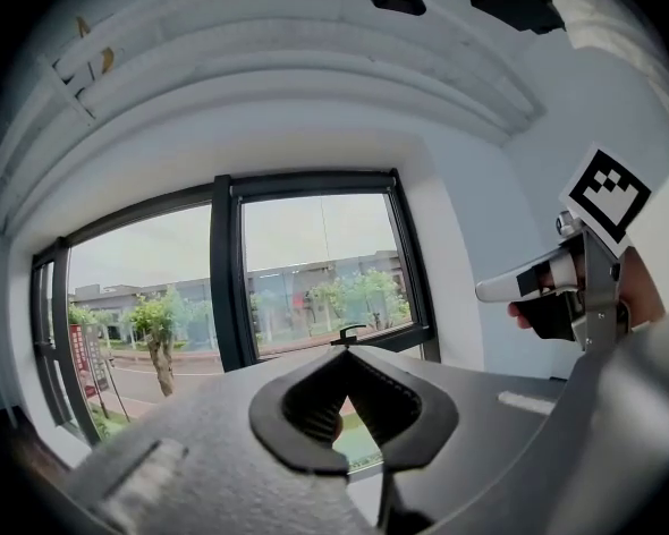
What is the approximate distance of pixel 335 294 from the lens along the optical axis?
762mm

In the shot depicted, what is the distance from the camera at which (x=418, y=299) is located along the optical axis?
76.9 cm

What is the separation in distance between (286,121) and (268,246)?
0.50m

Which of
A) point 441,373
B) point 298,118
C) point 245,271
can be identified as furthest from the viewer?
point 245,271

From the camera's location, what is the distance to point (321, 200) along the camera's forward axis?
0.80 metres

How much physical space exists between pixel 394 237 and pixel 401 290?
0.28 metres

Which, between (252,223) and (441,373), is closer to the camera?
(441,373)

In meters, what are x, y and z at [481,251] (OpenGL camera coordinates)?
(0.585, 0.064, -0.552)

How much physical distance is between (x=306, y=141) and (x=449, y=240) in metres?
0.71

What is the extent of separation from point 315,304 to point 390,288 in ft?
1.22

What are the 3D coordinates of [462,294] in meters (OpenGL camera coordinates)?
(0.509, -0.109, -0.584)

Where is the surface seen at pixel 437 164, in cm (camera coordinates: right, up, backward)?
(42.9, 43.2, -58.5)

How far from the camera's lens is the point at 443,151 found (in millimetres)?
615

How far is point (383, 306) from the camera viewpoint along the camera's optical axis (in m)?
0.80

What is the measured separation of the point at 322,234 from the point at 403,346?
629mm

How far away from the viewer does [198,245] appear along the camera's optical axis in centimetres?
66.6

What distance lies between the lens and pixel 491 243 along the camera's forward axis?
57.7 centimetres

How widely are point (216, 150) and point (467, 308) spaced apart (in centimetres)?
116.7

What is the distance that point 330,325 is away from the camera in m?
0.74

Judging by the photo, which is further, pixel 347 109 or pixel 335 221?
pixel 335 221

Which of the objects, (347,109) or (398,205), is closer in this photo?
(347,109)

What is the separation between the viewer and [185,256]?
650mm

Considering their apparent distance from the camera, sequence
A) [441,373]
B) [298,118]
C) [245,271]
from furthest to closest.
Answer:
[245,271] → [298,118] → [441,373]
